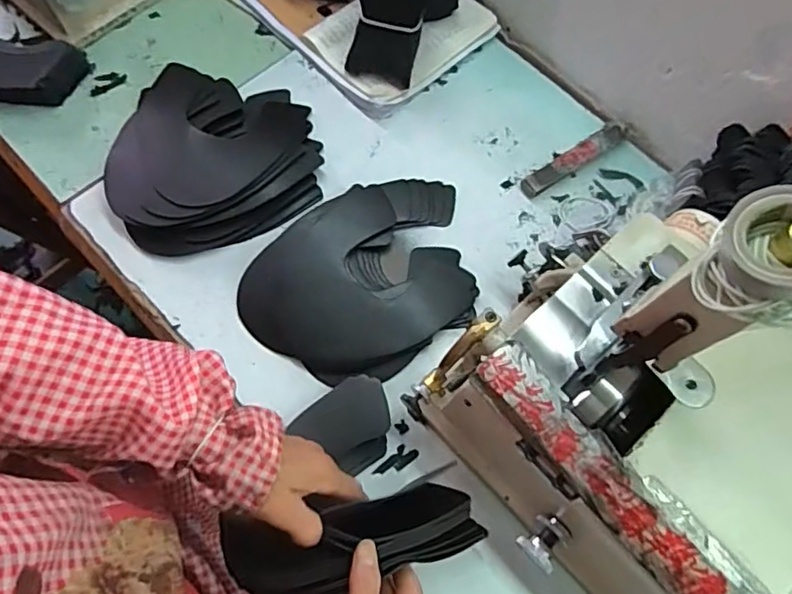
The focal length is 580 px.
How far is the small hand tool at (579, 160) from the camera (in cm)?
67.5
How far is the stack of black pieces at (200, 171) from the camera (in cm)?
65.1
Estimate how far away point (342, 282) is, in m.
0.596
